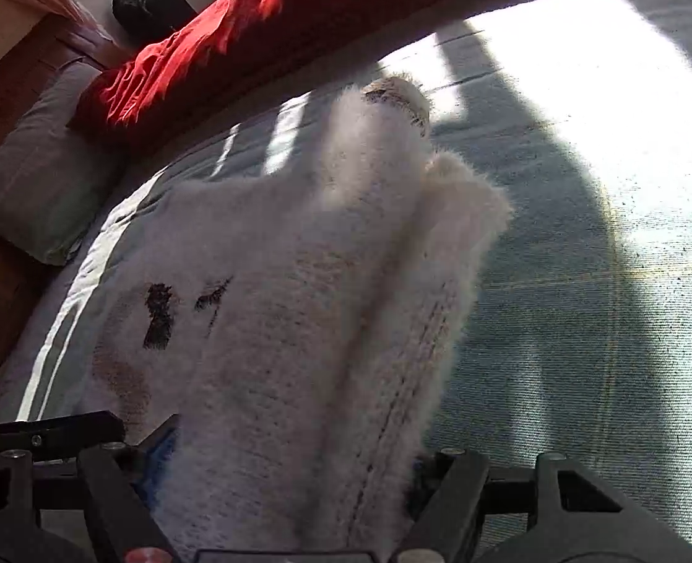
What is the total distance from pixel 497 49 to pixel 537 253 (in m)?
0.285

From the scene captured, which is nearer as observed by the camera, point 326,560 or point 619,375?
point 326,560

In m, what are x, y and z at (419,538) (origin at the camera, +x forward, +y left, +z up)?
(0.063, -0.012, -0.039)

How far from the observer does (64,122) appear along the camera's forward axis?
1.083 m

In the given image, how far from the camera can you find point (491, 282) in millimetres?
286

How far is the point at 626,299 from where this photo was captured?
0.224m

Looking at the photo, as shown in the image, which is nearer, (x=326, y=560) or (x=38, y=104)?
(x=326, y=560)

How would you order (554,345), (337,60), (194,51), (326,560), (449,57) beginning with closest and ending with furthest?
(326,560) < (554,345) < (449,57) < (337,60) < (194,51)

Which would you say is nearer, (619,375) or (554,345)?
(619,375)

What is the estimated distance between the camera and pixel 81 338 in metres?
0.648

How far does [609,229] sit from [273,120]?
54.7cm

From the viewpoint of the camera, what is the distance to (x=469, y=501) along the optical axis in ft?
0.239

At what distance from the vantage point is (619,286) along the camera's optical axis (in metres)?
0.230

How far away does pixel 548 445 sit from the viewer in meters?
0.208

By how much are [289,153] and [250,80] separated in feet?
1.124

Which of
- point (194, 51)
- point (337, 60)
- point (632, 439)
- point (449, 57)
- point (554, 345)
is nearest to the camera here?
point (632, 439)

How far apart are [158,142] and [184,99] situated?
169 millimetres

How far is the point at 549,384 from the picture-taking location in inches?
8.91

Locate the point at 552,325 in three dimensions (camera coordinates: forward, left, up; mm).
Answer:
(245, -118, -23)

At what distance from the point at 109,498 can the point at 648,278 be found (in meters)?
0.267

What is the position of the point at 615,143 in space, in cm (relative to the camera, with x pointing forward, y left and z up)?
(28.6, -19.9, 10.3)

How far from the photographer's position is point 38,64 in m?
1.165
